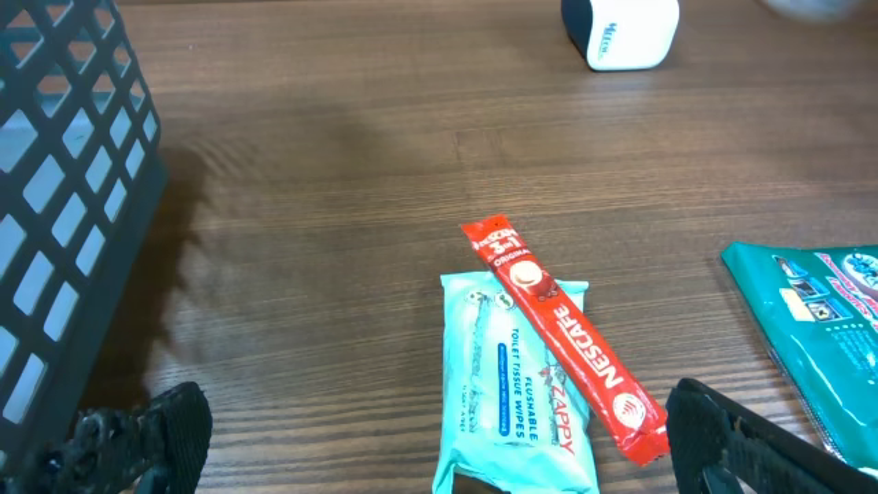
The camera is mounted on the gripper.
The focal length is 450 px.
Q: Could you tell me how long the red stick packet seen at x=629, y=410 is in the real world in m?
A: roughly 0.151 m
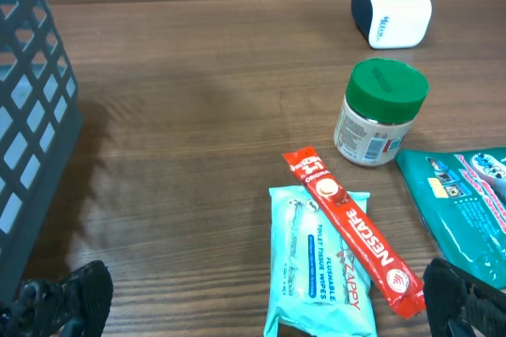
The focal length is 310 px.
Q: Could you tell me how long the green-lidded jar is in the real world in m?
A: roughly 0.100 m
